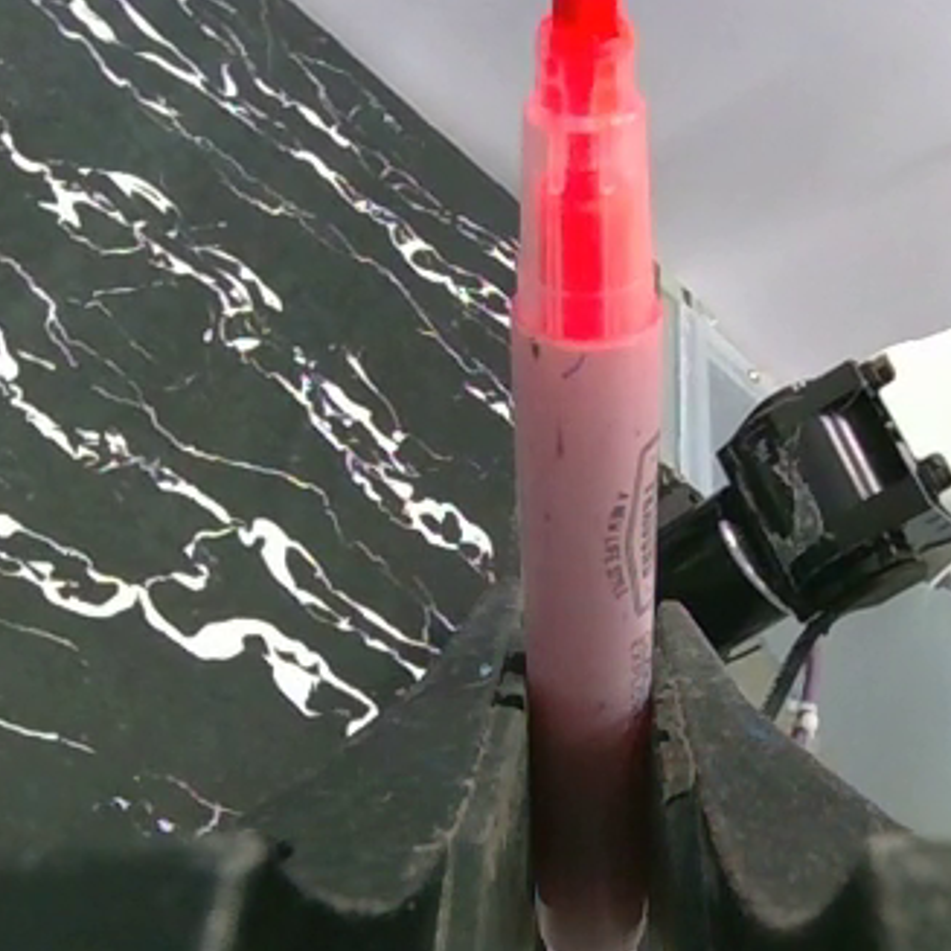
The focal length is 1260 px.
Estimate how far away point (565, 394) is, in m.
0.091
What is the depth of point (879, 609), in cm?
77.4
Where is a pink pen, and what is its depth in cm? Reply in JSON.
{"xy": [586, 289], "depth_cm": 8.7}
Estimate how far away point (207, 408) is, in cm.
42.8
